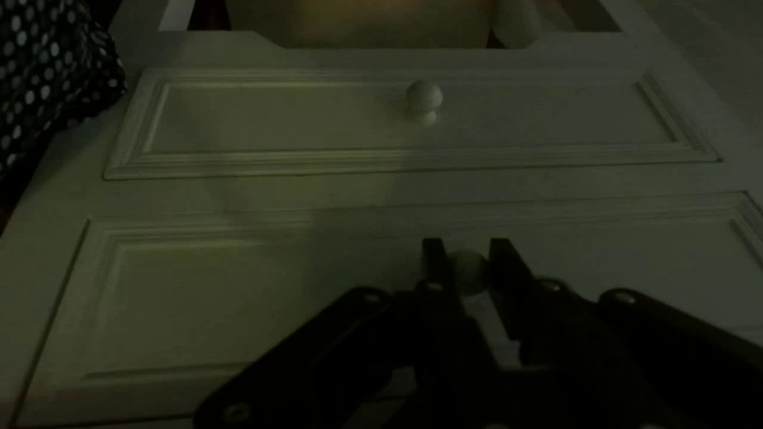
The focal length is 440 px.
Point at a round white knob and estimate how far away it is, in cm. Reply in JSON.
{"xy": [425, 93], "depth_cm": 22.0}
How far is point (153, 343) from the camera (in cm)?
15.3
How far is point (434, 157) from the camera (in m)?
0.21
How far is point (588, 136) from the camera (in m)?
0.23
